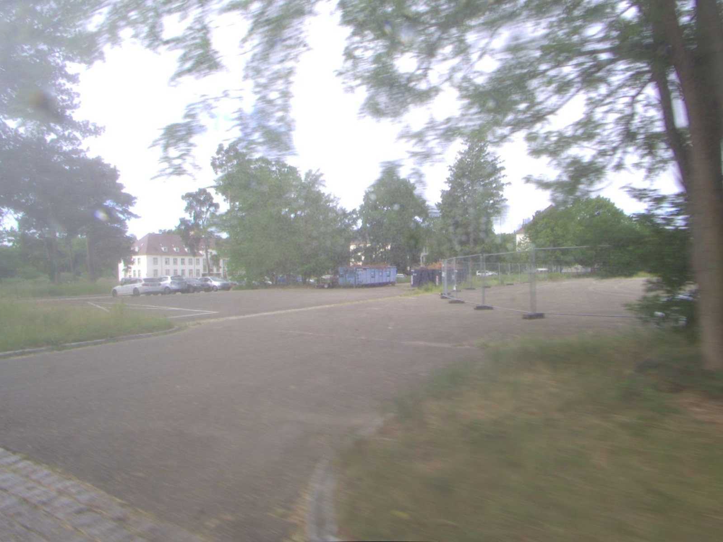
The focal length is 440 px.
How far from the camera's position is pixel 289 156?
8.58 ft

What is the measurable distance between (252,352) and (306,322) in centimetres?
503

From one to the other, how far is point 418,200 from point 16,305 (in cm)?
1203

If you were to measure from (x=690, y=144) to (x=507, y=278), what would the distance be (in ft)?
158

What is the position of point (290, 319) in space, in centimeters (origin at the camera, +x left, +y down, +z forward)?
(233, 152, 1462)

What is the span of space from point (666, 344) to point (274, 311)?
14.8 metres

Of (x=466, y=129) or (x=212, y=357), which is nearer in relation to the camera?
(x=466, y=129)

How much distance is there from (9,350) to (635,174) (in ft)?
40.8

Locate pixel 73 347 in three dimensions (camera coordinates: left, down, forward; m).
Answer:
(6.40, 1.64, 10.06)

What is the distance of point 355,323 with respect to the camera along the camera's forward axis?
13.0 metres

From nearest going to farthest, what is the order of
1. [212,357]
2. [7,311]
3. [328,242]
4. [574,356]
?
[574,356], [212,357], [7,311], [328,242]

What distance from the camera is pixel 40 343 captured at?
9.91 m

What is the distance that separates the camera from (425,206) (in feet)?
13.7

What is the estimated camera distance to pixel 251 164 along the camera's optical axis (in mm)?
3797

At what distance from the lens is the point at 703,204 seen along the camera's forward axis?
3.93 meters

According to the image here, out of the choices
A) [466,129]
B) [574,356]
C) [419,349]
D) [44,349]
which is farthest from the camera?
[44,349]

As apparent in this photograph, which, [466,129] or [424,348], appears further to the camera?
[424,348]

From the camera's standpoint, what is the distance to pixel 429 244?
166 inches

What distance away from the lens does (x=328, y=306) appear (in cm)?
2000

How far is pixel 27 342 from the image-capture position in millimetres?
9800

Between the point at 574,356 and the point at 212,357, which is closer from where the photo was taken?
the point at 574,356

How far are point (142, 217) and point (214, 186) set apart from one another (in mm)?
57019

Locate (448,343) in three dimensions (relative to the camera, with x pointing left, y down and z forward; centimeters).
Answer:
(-185, 150, 937)
